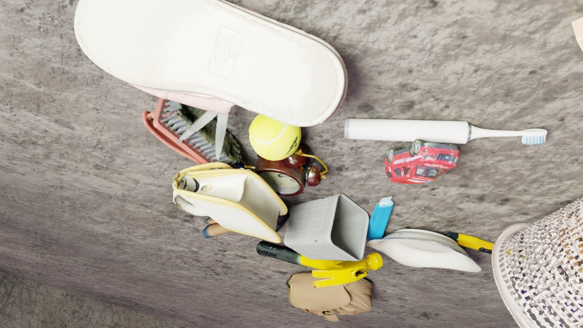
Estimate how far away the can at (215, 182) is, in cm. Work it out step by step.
Opposite edges: (181, 178), (243, 191)
True size ≈ 10.7 cm
Size in the image = √((243 - 181)² + (191 - 178)²) = 63 px
Focal length ≈ 420 px
Depth = focal length × true size / size in the image = 420 × 10.7 / 63 = 71.3 cm
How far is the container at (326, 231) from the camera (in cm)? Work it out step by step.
Opposite edges: (286, 225), (368, 225)
True size ≈ 14.1 cm
Size in the image = 368 - 286 = 82 px
Depth = focal length × true size / size in the image = 420 × 14.1 / 82 = 72.2 cm
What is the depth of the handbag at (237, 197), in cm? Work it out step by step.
Opposite edges: (172, 181), (287, 213)
True size ≈ 17.5 cm
Size in the image = √((287 - 172)² + (213 - 181)²) = 119 px
Depth = focal length × true size / size in the image = 420 × 17.5 / 119 = 61.8 cm
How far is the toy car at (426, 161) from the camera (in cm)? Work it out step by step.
Opposite edges: (384, 160), (458, 160)
True size ≈ 8.9 cm
Size in the image = 458 - 384 = 74 px
Depth = focal length × true size / size in the image = 420 × 8.9 / 74 = 50.5 cm
